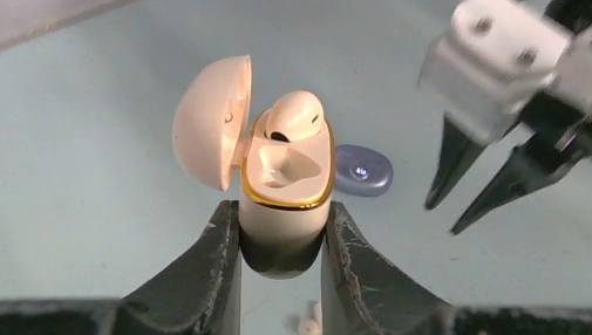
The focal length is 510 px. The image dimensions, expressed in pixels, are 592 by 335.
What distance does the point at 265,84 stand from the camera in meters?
0.55

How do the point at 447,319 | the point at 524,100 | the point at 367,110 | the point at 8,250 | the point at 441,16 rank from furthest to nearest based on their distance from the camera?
the point at 441,16, the point at 367,110, the point at 8,250, the point at 524,100, the point at 447,319

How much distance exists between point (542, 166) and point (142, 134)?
38.3 cm

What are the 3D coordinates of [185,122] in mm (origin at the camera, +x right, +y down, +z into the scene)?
(-26, -10, 116)

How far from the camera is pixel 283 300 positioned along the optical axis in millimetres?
109

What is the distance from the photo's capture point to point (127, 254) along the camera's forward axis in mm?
433

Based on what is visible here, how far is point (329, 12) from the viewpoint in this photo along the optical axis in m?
0.63

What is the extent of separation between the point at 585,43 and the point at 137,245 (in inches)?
14.62

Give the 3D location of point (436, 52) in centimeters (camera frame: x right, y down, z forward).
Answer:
(5.2, -4.3, 18.7)

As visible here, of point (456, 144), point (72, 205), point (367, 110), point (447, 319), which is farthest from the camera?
point (367, 110)

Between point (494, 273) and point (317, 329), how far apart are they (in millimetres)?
453

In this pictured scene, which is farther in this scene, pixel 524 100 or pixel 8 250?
pixel 8 250

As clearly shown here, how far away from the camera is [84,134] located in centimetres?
49.7

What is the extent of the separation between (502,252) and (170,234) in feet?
0.98

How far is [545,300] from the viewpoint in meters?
0.44

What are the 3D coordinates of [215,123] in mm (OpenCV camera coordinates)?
(-18, -10, 112)

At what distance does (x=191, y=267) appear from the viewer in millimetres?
93

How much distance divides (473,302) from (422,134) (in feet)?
0.59

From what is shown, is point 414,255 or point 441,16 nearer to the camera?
point 414,255

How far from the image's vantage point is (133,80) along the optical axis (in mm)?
540

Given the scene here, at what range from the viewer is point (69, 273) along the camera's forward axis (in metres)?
0.42

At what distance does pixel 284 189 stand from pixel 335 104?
1.432 feet

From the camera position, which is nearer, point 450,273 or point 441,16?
point 450,273
